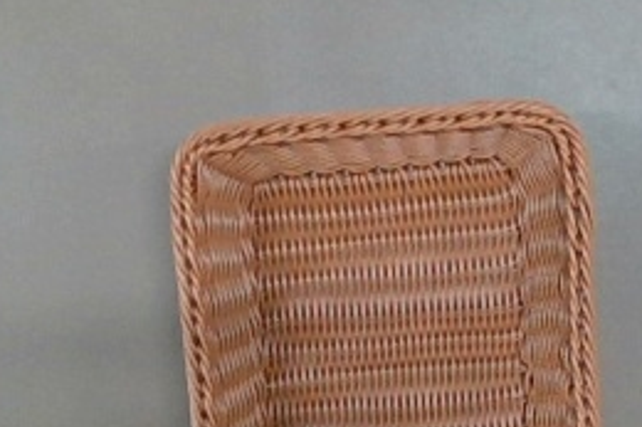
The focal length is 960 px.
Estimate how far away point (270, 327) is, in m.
0.623
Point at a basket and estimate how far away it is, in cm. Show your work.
Pixel: (388, 299)
Edges: (193, 403), (597, 373)
Apparent span = √((597 - 193)² + (403 - 373)²) = 405 px
Physical span ≈ 24.2 cm
Distance from the camera = focal length × physical span / apparent span = 960 × 24.2 / 405 = 57.4 cm
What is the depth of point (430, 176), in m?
0.610
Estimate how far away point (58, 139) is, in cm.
61.2
